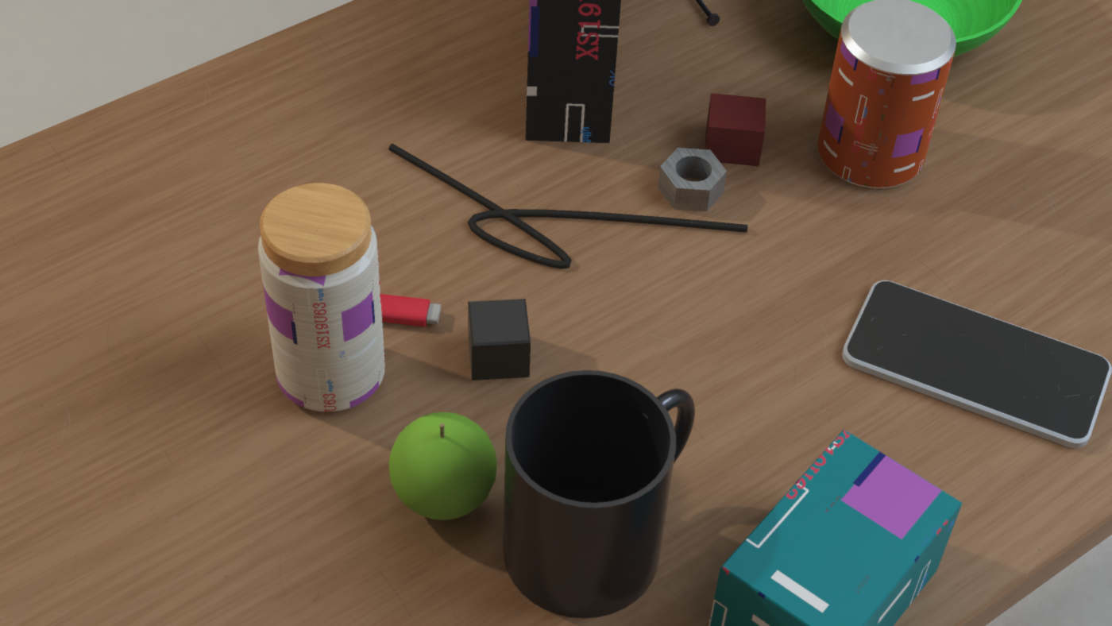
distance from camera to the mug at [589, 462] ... 38.2 inches
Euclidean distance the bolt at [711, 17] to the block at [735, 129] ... 5.8 inches
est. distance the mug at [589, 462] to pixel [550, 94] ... 11.5 inches
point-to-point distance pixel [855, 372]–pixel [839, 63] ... 8.2 inches
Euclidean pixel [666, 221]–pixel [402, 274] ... 7.0 inches
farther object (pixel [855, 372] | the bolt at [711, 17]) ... the bolt at [711, 17]
